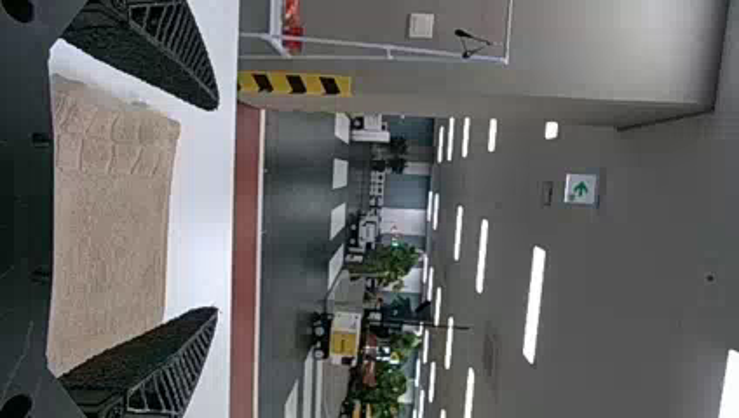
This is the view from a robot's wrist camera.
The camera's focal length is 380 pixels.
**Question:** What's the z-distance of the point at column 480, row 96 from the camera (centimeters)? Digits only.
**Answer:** 206

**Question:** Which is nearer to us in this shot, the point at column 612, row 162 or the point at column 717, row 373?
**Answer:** point at column 717, row 373

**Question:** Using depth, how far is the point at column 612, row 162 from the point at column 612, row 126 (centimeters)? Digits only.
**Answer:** 31

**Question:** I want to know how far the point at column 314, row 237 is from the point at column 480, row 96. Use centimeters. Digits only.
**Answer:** 386

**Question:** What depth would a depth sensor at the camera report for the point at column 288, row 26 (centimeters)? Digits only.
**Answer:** 185

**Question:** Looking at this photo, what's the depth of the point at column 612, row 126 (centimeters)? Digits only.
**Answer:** 265

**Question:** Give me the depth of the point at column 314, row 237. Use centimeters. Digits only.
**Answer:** 549

